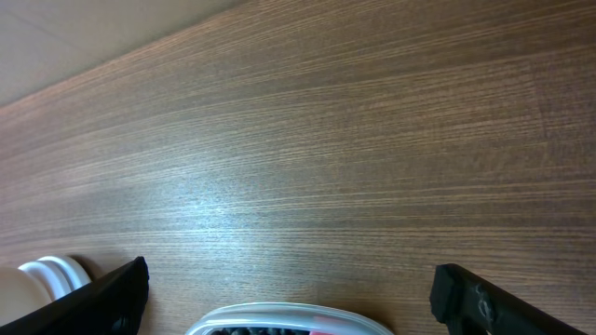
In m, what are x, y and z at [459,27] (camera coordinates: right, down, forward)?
(0.130, -0.110, 0.236)

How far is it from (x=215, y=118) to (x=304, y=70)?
0.348 feet

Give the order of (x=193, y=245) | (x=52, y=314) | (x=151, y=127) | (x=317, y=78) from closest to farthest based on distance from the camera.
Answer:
(x=52, y=314) < (x=317, y=78) < (x=193, y=245) < (x=151, y=127)

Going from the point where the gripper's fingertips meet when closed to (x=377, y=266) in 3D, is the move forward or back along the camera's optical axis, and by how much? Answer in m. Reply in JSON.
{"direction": "forward", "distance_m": 0.136}

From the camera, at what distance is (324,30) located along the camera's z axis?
28.4 cm

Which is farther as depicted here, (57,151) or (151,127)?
(57,151)

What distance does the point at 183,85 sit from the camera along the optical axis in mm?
345

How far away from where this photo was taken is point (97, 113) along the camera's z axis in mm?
401

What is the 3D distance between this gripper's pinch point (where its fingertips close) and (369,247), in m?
0.155

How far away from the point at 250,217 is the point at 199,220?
0.059 metres

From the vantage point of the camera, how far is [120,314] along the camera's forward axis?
0.080 m

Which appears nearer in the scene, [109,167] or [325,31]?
[325,31]

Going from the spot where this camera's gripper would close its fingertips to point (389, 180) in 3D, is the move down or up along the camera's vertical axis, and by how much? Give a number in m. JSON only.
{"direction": "up", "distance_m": 0.024}

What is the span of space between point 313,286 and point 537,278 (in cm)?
15.4

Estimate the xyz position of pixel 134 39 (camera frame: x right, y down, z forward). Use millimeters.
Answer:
(-205, -163, 383)

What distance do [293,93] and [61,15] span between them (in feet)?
0.941

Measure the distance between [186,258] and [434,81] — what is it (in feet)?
0.918

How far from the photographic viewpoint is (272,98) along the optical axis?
29.4 centimetres

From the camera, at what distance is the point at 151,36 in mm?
377

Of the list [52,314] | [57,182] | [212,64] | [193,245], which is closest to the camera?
[52,314]

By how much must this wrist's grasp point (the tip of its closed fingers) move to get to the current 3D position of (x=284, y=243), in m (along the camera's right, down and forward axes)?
(-0.009, 0.032, 0.169)

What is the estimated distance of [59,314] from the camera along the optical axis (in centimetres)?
6.0

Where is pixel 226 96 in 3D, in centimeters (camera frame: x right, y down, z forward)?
(-7.2, -7.4, 31.8)

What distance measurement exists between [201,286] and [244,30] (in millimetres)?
267

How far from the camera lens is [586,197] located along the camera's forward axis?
18.9 centimetres

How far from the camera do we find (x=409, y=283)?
0.220m

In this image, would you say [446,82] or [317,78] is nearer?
[446,82]
